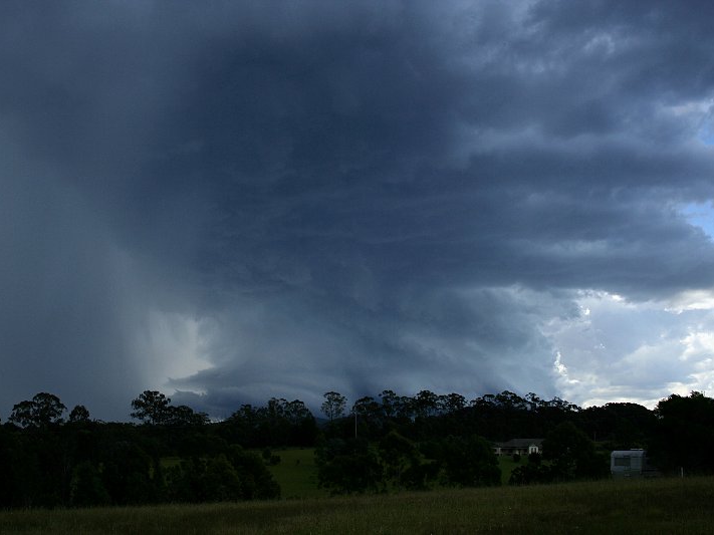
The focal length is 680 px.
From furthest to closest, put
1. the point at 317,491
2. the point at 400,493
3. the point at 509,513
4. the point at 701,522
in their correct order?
the point at 317,491 → the point at 400,493 → the point at 509,513 → the point at 701,522

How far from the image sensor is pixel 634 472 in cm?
6450

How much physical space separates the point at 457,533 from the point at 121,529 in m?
13.4

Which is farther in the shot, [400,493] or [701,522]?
[400,493]

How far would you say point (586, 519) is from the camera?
2657 centimetres

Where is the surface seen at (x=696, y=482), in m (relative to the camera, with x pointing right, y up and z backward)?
(18.74, -11.88, -37.99)

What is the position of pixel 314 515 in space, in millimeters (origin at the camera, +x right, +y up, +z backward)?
(-1927, -11323, -31215)

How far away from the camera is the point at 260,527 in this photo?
27041 mm

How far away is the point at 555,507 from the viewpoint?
31039 mm

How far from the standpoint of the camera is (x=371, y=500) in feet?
132

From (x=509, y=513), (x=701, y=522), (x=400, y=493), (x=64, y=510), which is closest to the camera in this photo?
(x=701, y=522)

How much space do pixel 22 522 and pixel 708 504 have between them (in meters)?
29.2

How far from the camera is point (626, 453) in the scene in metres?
66.8

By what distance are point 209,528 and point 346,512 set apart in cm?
734

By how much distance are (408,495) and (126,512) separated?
1828 centimetres

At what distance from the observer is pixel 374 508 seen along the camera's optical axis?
111 ft

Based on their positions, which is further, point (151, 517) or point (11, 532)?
point (151, 517)

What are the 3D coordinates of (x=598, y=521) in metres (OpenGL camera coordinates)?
(9.10, -9.60, -25.93)

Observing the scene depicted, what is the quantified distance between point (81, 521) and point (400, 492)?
31322mm

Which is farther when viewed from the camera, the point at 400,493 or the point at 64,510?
the point at 400,493

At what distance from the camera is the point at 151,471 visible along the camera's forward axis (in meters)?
76.7

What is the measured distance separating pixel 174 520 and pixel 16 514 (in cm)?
822

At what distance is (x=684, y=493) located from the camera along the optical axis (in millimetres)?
32931
